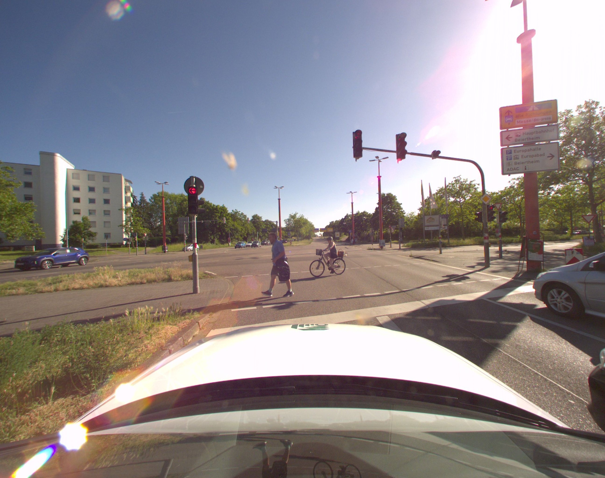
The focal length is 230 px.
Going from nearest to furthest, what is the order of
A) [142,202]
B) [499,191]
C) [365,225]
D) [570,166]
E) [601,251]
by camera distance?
[601,251]
[570,166]
[499,191]
[365,225]
[142,202]

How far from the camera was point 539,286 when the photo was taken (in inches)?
189

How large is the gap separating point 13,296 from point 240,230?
71601 mm

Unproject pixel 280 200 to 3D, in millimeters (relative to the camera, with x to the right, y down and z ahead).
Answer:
(-5592, -7803, 48380)

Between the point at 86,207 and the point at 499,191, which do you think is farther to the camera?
the point at 86,207

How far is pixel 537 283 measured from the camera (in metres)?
4.79

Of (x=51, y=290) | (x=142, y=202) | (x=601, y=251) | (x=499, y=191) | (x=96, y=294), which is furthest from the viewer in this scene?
(x=142, y=202)

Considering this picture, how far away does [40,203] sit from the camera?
164 feet

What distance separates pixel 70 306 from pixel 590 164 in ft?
137

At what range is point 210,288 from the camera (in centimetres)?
749

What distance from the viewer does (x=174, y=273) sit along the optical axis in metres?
9.70

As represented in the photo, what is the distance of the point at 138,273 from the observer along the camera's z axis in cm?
986

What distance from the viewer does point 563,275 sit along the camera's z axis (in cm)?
429

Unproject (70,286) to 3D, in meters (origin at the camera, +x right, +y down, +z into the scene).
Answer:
(-8.63, 1.77, 8.27)

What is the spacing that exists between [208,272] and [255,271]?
2225 mm

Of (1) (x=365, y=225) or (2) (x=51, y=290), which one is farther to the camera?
(1) (x=365, y=225)

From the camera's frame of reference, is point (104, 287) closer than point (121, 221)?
Yes

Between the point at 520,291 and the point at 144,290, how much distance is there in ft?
36.9

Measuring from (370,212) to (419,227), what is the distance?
49.3 ft

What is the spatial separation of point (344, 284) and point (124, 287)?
7.80 m

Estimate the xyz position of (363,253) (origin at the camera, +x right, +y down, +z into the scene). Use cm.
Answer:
(576, 155, 2301)

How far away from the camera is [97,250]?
4605 centimetres

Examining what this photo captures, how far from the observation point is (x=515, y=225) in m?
76.1
